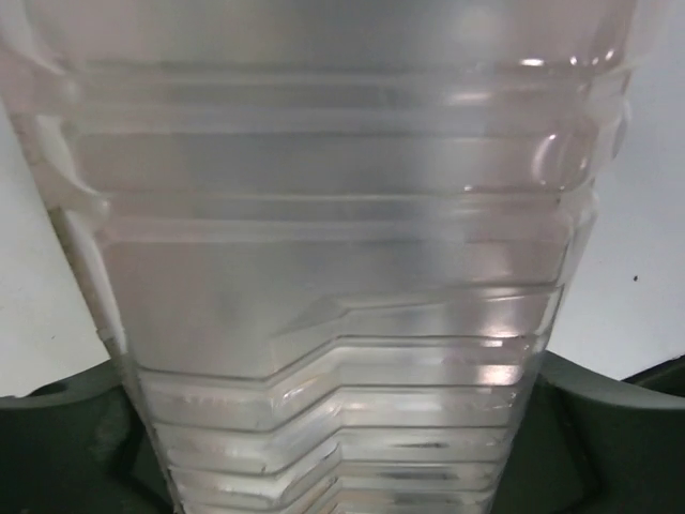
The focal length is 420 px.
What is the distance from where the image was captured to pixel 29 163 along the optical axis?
0.417ft

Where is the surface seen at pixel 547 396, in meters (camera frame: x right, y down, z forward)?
(0.033, 0.023, 0.069)

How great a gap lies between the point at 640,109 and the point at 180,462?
0.155 m

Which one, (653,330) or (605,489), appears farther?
(653,330)

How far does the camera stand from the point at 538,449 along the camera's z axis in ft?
0.217

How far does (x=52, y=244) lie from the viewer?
141 millimetres

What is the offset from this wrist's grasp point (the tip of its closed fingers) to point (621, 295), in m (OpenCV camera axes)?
(0.107, -0.004, 0.009)

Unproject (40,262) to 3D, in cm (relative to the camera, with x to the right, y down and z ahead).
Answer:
(-10.7, 0.1, 14.5)

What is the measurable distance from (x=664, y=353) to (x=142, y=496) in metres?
0.198

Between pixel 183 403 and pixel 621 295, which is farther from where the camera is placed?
pixel 621 295

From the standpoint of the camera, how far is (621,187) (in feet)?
0.451

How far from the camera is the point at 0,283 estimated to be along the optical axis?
14.8 cm

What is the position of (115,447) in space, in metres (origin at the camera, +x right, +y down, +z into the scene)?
(-0.034, 0.028, 0.062)

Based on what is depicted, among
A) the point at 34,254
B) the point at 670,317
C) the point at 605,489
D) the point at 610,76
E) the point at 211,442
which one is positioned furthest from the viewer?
the point at 670,317

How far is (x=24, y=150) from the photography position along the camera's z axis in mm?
125

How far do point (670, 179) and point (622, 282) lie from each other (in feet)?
0.131

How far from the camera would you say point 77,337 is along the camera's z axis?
0.161m

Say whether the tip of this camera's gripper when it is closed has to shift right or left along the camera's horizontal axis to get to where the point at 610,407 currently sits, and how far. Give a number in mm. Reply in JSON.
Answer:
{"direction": "right", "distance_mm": 33}

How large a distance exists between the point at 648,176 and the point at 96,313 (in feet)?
0.652

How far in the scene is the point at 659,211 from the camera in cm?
14.2

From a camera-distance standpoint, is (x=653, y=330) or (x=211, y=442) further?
(x=653, y=330)

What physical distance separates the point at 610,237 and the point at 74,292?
194 mm

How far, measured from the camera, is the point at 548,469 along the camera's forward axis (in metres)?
0.065

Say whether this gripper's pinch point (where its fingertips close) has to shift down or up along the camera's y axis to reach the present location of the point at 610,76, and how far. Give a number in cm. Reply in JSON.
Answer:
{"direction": "up", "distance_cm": 7.2}

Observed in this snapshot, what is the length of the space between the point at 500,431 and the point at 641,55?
112mm

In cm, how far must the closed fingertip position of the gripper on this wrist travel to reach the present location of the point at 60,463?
10.2

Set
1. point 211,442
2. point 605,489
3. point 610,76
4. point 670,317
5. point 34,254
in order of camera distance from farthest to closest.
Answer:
1. point 670,317
2. point 34,254
3. point 610,76
4. point 211,442
5. point 605,489
